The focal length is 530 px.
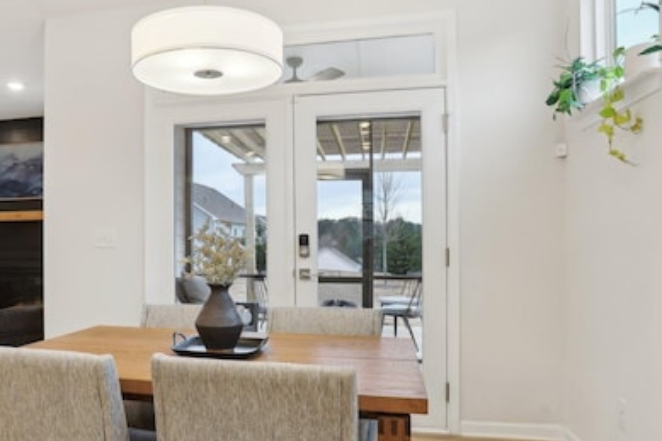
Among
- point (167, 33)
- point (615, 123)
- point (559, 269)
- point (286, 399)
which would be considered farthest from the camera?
point (559, 269)

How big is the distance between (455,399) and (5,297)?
19.0ft

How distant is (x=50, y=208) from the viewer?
365cm

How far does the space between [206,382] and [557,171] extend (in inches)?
105

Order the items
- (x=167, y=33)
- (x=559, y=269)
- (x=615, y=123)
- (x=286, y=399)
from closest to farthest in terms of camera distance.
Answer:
(x=286, y=399) < (x=167, y=33) < (x=615, y=123) < (x=559, y=269)

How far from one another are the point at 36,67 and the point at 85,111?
1.52 metres

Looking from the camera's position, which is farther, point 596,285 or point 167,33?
point 596,285

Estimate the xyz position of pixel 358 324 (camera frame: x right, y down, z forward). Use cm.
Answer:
(11, 47, 240)

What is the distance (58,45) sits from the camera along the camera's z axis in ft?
12.2

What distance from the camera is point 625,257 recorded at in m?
2.49

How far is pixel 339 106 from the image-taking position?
3429mm

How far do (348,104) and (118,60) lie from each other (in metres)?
1.65

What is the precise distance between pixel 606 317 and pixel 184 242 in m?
2.49

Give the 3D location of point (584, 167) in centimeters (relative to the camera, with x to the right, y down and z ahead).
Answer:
(129, -26, 299)

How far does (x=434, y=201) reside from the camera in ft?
11.0

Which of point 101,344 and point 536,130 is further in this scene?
point 536,130

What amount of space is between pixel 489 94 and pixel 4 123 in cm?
609

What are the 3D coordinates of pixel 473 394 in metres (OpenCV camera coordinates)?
(0.84, 1.05, 3.23)

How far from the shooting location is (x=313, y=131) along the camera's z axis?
11.3 feet

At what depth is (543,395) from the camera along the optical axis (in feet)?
10.5

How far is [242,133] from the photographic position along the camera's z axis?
3.55 metres

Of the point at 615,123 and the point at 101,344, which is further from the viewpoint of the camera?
the point at 615,123

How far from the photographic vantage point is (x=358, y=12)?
11.4 ft
